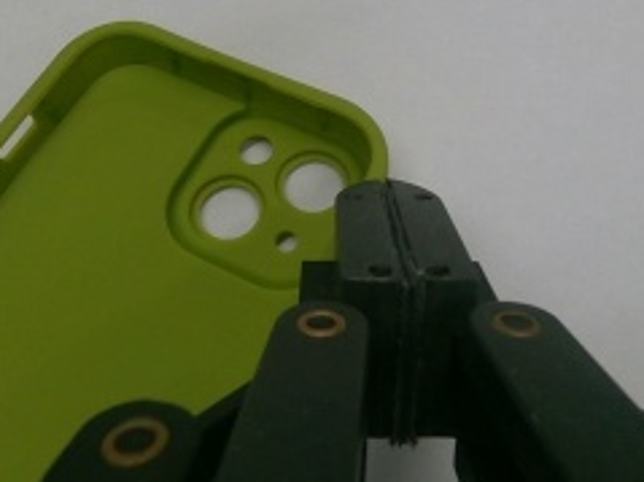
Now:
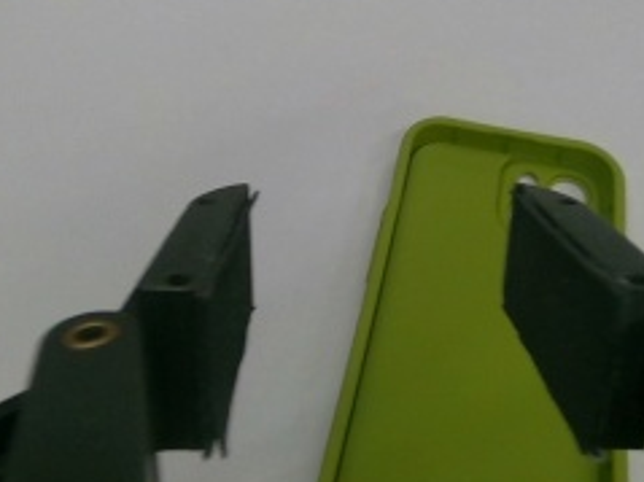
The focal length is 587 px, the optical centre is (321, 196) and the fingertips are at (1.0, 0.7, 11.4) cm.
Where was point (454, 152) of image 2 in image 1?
[165, 83]
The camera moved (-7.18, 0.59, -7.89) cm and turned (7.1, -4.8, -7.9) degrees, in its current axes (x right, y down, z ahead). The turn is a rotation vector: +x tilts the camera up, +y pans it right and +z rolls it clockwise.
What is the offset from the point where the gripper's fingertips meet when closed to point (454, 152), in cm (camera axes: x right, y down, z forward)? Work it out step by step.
Match in image 1: (165, 83)
Lens distortion: small
Without the rotation = (165, 83) rotated by (-7.1, 4.8, 7.9) degrees = (230, 142)
Shift in x = 230 - 454 = -224 px
Pixels from centre = 230 - 321 = -91 px
Depth = (focal length · move right - pixels from centre · move ahead) / shift = (587 · (-7.18) - (-91) · (-7.89)) / (-224) = (-4214.66 - 717.99) / (-224) = -4932.65 / (-224) = 22.0 cm
Right of the camera = (x - centre x) · depth / focal length = (454 - 321) · 22.0 / 587 = 5.0 cm
Down from the camera = (y - centre y) · depth / focal length = (152 - 196) · 22.0 / 587 = -1.6 cm
From the fingertips = (right, down, depth) - fingertips = (5.0, -1.6, 22.0) - (1.0, 0.7, 11.4) = (4.0, -2.3, 10.6) cm
Would closing now pinch that exact spot? no
